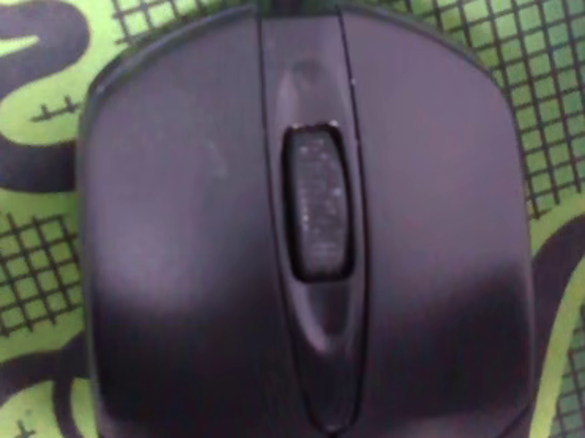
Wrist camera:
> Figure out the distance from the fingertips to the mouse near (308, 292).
13 millimeters
